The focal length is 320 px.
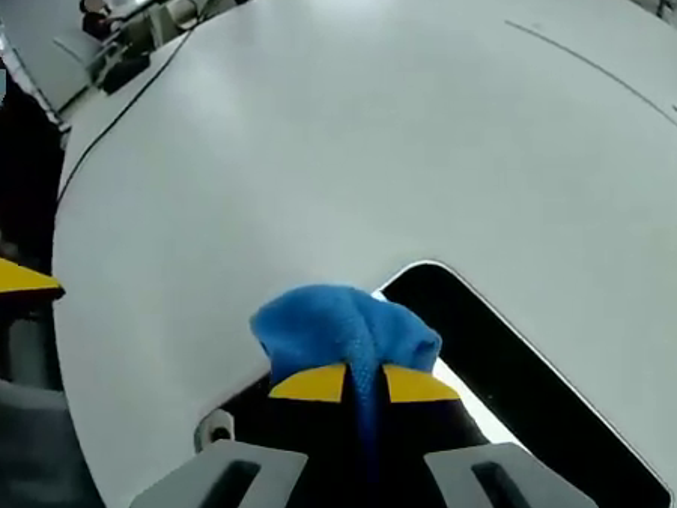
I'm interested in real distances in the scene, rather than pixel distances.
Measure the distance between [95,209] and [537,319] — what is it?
1.186ft

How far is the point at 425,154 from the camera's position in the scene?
194 mm

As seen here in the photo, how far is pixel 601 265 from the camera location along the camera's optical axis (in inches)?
5.32

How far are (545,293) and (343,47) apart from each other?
0.976ft

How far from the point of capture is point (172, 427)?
14.1 cm

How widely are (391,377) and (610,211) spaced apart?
6.89 inches

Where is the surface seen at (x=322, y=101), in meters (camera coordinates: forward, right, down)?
(0.240, -0.014, -0.125)

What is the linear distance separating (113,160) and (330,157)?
25.8cm

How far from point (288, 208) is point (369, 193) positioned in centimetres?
5.1

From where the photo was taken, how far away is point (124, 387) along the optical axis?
0.157 meters

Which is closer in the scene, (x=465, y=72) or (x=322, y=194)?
(x=322, y=194)

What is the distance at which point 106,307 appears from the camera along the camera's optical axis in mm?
187

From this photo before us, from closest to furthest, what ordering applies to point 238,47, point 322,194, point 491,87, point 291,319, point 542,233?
point 291,319 < point 542,233 < point 322,194 < point 491,87 < point 238,47

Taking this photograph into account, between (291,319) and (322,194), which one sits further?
(322,194)

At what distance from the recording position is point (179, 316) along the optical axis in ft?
0.567

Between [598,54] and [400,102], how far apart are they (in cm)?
28.5

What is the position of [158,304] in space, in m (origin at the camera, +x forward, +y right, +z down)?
(0.179, -0.115, 0.034)

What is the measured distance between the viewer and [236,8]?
0.464 meters

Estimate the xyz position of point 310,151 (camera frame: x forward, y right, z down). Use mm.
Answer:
(213, -20, -72)

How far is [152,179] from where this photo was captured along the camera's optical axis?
0.240m

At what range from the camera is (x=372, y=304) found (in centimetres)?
13.0

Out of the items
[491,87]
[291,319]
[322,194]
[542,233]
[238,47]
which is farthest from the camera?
[238,47]

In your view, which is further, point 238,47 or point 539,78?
point 238,47
